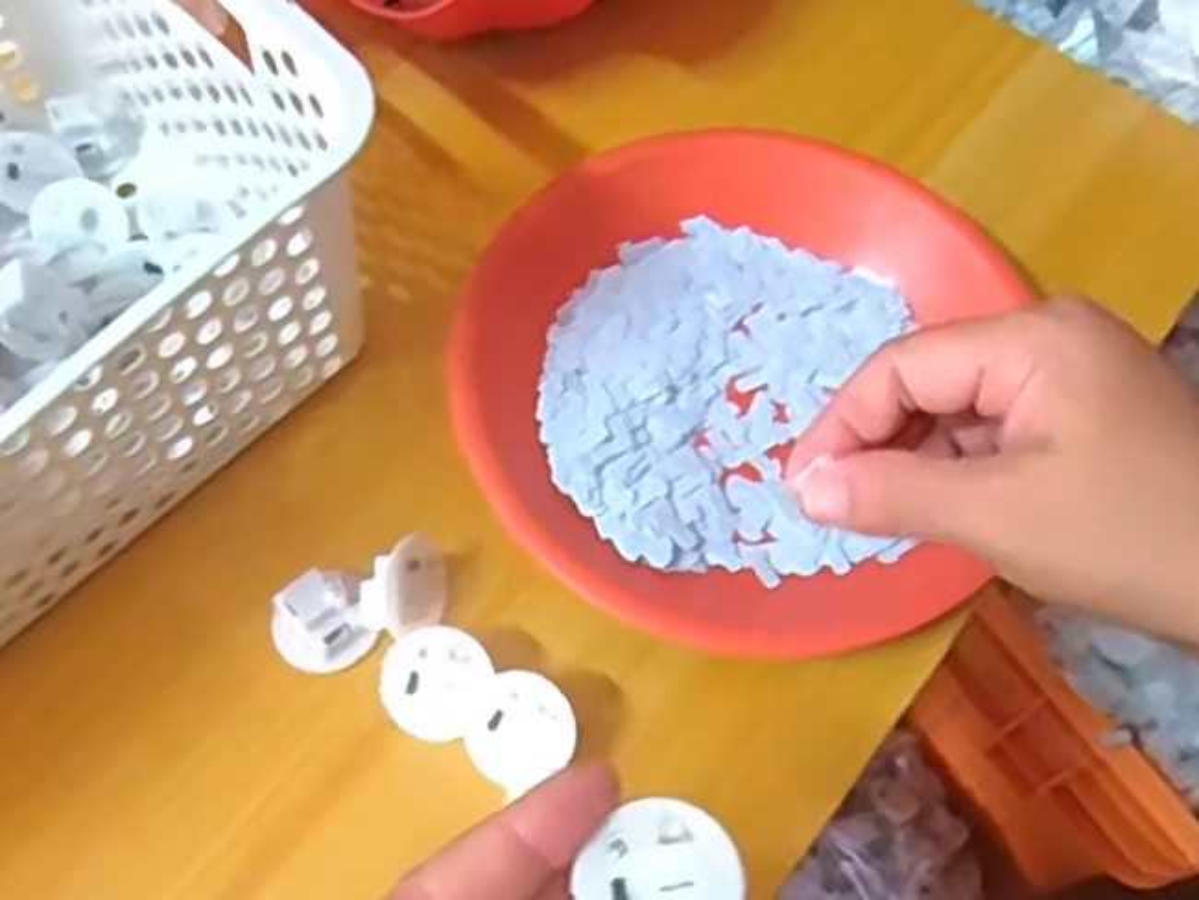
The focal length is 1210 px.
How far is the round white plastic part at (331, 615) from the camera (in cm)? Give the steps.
Endpoints: (270, 629), (379, 630)
Real size: about 3.3 cm
Apparent size = sqrt((379 - 270)^2 + (630 - 629)^2) = 109 px
Depth = focal length * real size / apparent size = 1210 * 3.3 / 109 = 36.6 cm
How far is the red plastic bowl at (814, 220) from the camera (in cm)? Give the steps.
Endpoints: (460, 302), (1030, 302)
Real size: about 19.2 cm
Apparent size = 1030 - 460 = 570 px
Depth = focal length * real size / apparent size = 1210 * 19.2 / 570 = 40.8 cm
